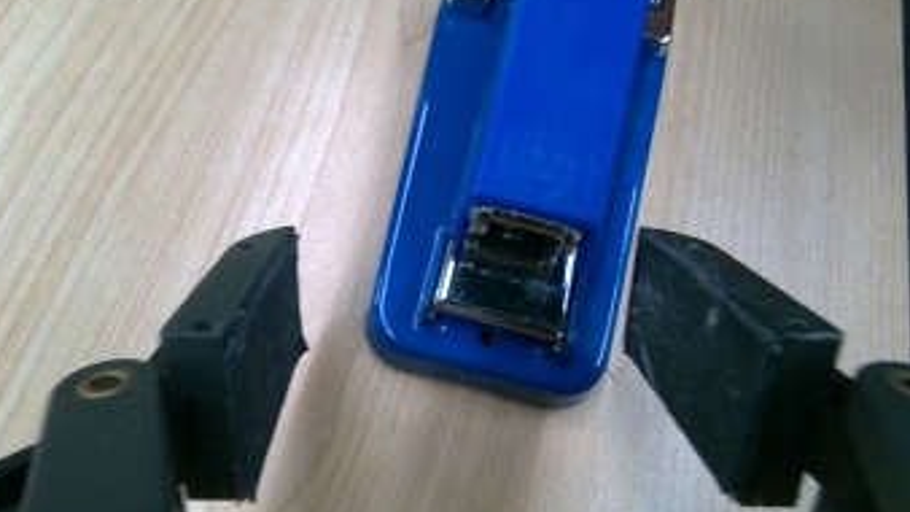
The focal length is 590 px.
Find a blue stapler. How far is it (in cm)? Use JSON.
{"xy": [491, 316], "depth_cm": 11.0}
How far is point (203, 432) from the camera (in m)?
0.070
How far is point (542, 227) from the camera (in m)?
0.100
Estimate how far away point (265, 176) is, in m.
0.137
